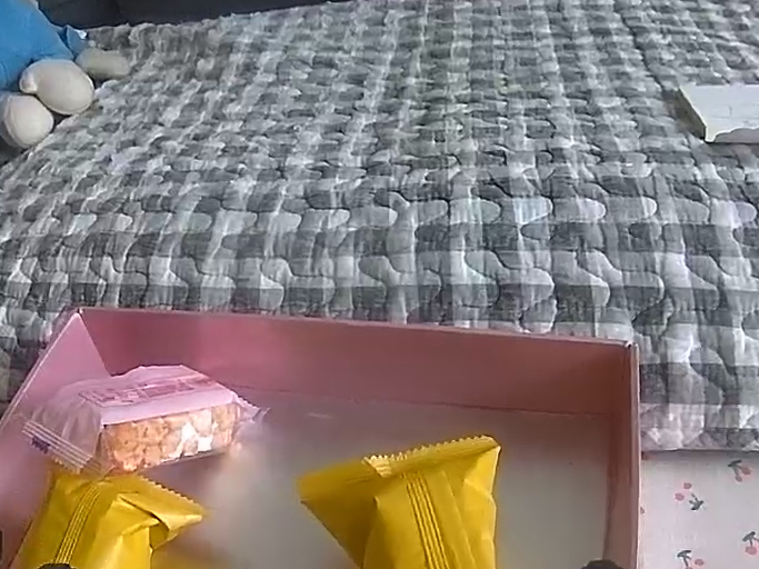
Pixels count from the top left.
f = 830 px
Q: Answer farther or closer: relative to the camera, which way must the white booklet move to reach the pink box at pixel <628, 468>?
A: Closer
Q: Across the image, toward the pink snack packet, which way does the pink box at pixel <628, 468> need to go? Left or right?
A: Left
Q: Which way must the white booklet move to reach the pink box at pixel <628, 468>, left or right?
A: Left
